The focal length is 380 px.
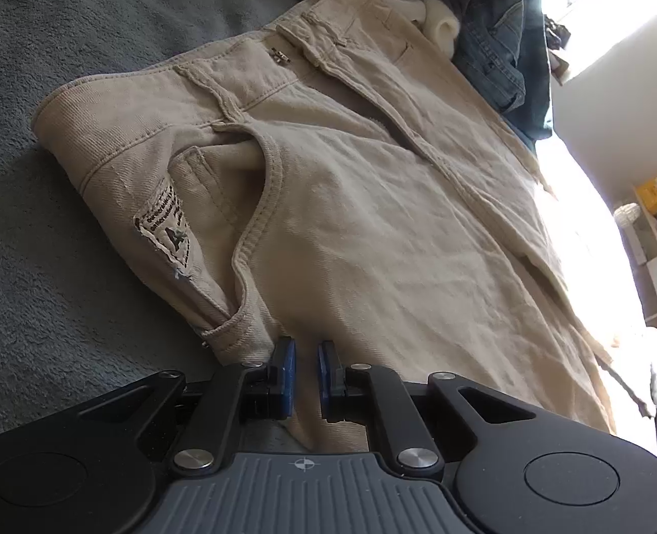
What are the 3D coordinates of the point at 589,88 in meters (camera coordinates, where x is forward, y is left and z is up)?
(1.359, -1.277, 0.845)

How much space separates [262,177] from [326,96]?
0.338 ft

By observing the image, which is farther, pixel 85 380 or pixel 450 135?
pixel 450 135

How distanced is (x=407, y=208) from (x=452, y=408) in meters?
0.160

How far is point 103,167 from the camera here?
0.111 metres

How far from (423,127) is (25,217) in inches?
10.72

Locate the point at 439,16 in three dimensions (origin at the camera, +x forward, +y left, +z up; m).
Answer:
(0.379, -0.141, 0.306)

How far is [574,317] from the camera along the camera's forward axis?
12.57 inches

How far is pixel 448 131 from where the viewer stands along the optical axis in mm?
301

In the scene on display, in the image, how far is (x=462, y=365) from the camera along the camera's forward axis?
19.7 centimetres

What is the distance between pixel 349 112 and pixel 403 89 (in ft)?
0.254

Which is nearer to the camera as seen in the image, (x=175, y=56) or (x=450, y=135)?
(x=175, y=56)

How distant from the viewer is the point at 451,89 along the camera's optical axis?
39.3cm

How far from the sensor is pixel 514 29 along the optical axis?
0.394 metres

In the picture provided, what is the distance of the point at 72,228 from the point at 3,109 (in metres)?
0.073

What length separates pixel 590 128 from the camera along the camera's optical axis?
147.9 cm

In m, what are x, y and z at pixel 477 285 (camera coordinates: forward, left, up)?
(0.242, -0.100, -0.013)

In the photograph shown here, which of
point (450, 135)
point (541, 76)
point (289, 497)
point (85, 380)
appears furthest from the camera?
point (541, 76)

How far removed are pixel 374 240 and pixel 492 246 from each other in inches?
5.22

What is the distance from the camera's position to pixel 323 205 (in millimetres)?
171

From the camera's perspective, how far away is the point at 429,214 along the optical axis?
236mm

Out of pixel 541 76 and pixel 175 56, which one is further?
pixel 541 76

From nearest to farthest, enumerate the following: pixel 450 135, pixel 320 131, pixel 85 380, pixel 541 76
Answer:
pixel 85 380 < pixel 320 131 < pixel 450 135 < pixel 541 76
